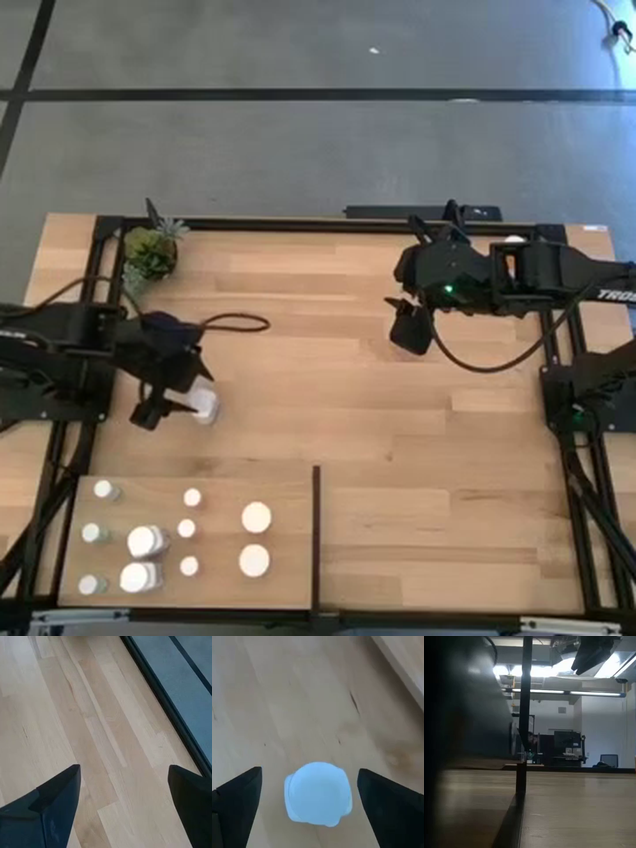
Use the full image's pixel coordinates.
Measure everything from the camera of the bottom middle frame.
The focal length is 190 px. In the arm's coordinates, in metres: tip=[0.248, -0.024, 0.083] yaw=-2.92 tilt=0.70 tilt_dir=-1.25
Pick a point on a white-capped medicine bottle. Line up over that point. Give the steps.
White-capped medicine bottle: pixel (317, 793)
Where the gripper would land: (310, 780)
Error right in the image ~ 0.004 m
Error up in the image ~ -0.008 m
Image right, in the arm's axes = (cos(yaw), sin(yaw)) = (cos(-2.92), sin(-2.92)) = (-0.976, -0.220)
Image up, in the arm's axes = (-sin(yaw), cos(yaw)) = (0.220, -0.976)
Move = error right * image right + error up * image up = 0.004 * (-0.976, -0.220) + (-0.008) * (0.220, -0.976) = (-0.006, 0.007) m
New position = tip + move = (0.248, -0.024) + (-0.006, 0.007) = (0.242, -0.017) m
Length of the move = sqrt((-0.006)**2 + 0.007**2) = 0.009 m
Lined up before moving (within 0.02 m)? 0.009 < 0.02, so yes
